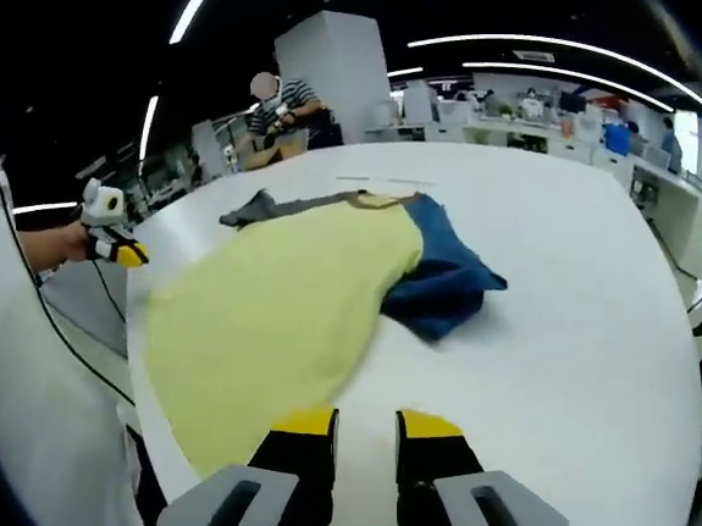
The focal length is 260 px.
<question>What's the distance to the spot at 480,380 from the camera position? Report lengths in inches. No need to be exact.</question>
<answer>5 inches</answer>
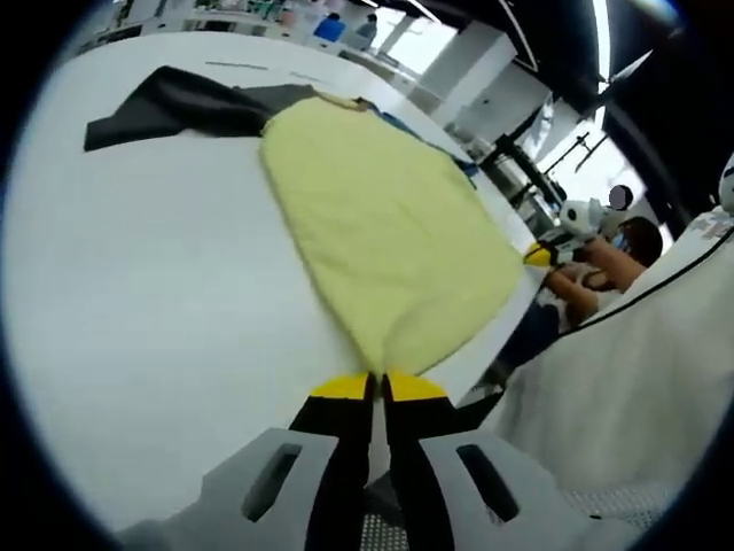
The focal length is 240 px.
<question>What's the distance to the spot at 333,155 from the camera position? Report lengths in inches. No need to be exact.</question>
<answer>9 inches</answer>
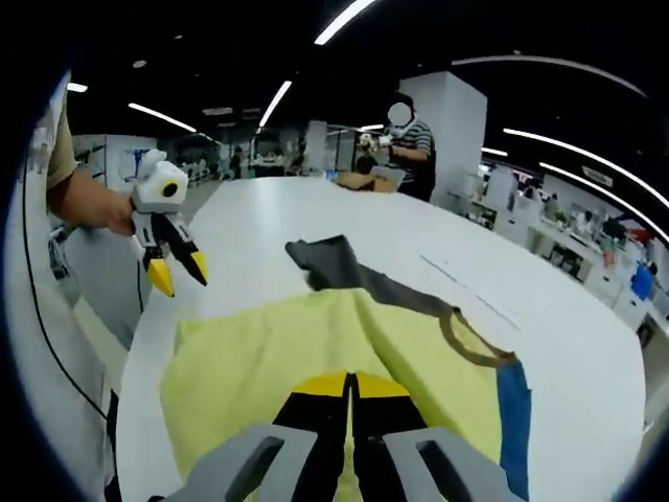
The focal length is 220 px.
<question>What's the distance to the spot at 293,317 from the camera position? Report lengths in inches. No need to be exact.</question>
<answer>11 inches</answer>
